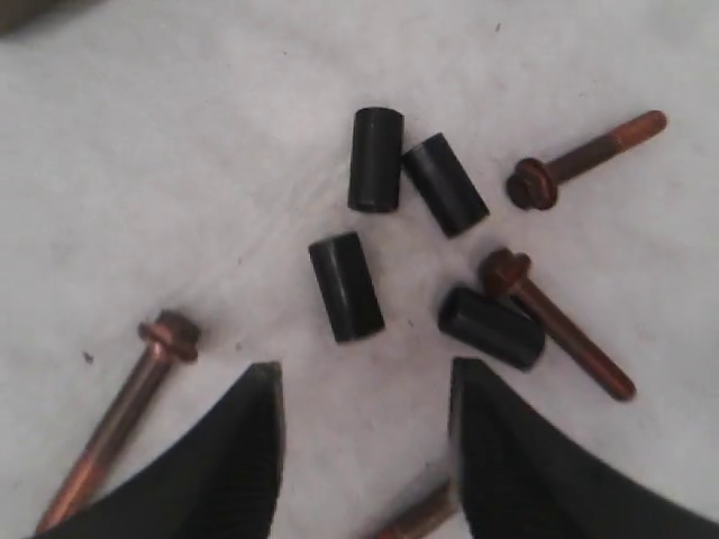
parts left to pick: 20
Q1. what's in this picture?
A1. a gripper's two dark fingers reach over a pale surface scattered with black cylinders and reddish-brown bolts.

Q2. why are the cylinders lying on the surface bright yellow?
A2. they aren't yellow, they're black.

Q3. What depth does the camera see the spot at pixel (87, 323) at?
A3. 175 mm

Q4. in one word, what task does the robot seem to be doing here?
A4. sorting

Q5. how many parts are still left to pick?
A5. 20 parts

Q6. Find how much deeper the spot at pixel (666, 390) is than the spot at pixel (238, 442) in this image.
A6. 136 mm

